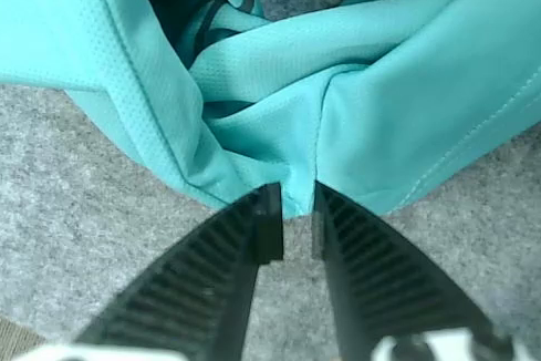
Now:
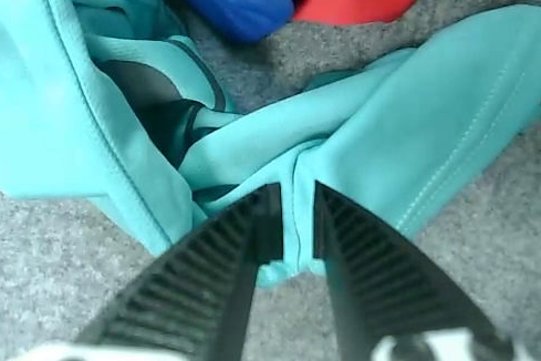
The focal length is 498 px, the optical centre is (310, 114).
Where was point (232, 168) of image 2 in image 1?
[251, 83]
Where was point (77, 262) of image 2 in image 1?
[42, 168]
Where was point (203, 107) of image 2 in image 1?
[225, 4]
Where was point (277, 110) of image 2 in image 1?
[313, 21]
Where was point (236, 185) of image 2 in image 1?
[252, 103]
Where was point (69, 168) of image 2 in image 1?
[55, 50]
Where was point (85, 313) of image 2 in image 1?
[45, 226]
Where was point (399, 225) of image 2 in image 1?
[427, 174]
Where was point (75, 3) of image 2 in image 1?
out of view
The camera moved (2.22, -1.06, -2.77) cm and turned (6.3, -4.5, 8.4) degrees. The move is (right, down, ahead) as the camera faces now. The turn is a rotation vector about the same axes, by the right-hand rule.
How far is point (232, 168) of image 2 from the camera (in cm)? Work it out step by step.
Match in image 1: (251, 83)
Lens distortion: small
Without the rotation = (251, 83) rotated by (-6.3, 4.5, -8.4) degrees = (290, 144)
Disparity in x = 290 - 232 = 58 px
Pixels from centre = 290 - 310 = -20 px
Depth = (focal length * move right - pixels from centre * move ahead) / disparity = (498 * 2.22 - (-20) * (-2.77)) / 58 = (1105.56 - 55.4) / 58 = 1050.16 / 58 = 18.1 cm
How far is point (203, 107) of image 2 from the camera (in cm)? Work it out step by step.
Match in image 1: (225, 4)
Lens distortion: small
Without the rotation = (225, 4) rotated by (-6.3, 4.5, -8.4) degrees = (255, 71)
Disparity in x = 255 - 203 = 52 px
Pixels from centre = 255 - 310 = -55 px
Depth = (focal length * move right - pixels from centre * move ahead) / disparity = (498 * 2.22 - (-55) * (-2.77)) / 52 = (1105.56 - 152.35) / 52 = 953.21 / 52 = 18.3 cm
